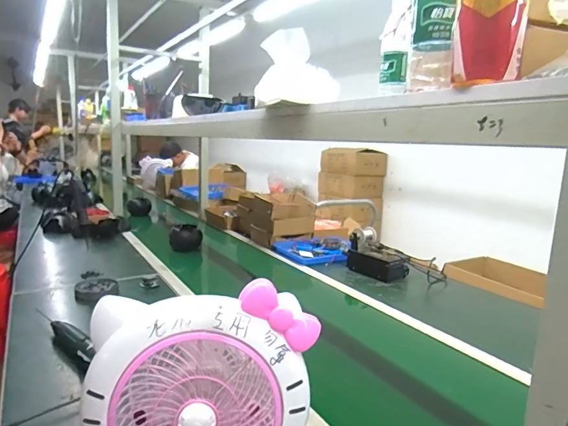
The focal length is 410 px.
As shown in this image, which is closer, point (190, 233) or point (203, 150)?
point (190, 233)

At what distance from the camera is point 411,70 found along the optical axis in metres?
0.518

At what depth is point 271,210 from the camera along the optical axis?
1616 mm

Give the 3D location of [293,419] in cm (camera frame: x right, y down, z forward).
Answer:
(1.1, 24.0, 47.2)

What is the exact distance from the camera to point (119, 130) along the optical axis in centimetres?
198.8

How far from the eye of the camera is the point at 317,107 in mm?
623

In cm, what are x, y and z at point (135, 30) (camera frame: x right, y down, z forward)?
(-83.8, -103.5, 230.1)

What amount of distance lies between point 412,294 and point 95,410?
3.640ft

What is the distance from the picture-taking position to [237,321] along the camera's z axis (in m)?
0.463

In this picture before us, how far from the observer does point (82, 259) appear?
1.765 meters

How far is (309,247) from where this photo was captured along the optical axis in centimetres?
164.7

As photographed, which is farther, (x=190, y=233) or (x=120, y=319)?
(x=190, y=233)

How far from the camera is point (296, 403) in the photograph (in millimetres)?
473

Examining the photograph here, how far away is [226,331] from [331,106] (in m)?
0.351

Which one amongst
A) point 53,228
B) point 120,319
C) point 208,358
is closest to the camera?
point 120,319

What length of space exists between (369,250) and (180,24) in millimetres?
1618

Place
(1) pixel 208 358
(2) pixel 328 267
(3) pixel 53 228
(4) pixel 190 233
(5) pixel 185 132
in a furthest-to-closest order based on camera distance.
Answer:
(3) pixel 53 228
(4) pixel 190 233
(2) pixel 328 267
(5) pixel 185 132
(1) pixel 208 358

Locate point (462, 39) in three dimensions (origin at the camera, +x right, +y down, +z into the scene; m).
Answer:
(0.180, -0.174, 0.409)

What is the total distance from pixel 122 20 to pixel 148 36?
14.9 centimetres

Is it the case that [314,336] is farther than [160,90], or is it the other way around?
[160,90]

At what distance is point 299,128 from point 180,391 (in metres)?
0.427

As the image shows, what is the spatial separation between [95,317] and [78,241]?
4.918 ft

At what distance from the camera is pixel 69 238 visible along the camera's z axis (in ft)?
6.056
